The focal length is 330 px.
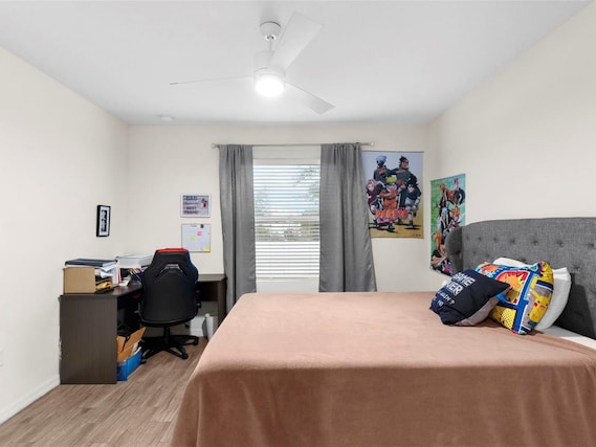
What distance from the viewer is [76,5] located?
175cm

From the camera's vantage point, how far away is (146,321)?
10.1 feet

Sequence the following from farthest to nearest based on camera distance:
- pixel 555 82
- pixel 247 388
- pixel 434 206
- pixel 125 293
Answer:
pixel 434 206
pixel 125 293
pixel 555 82
pixel 247 388

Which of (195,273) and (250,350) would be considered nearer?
(250,350)

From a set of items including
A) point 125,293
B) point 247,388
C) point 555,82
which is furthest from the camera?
point 125,293

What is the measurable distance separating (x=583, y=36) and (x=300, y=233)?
2.85 m

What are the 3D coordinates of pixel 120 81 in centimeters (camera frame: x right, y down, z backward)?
(-144, -116, -266)

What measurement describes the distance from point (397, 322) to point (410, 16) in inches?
68.8

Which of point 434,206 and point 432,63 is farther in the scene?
point 434,206

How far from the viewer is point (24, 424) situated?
2.18 meters

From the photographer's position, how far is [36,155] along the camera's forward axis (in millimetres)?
2486

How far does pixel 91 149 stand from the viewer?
3164 millimetres

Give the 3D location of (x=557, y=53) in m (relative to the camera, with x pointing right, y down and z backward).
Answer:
(1.55, -1.02, -1.97)

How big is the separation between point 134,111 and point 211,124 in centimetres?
80

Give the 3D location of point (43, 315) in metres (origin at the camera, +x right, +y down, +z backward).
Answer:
(-2.00, 0.72, -2.56)

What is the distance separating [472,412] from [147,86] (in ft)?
10.2

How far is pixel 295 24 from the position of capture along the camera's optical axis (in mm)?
1533

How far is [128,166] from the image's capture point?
12.7 feet

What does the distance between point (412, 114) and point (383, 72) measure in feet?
3.67

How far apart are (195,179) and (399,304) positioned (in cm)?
269

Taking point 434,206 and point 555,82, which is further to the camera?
point 434,206

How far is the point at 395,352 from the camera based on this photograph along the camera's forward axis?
1471mm

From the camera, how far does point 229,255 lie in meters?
3.75
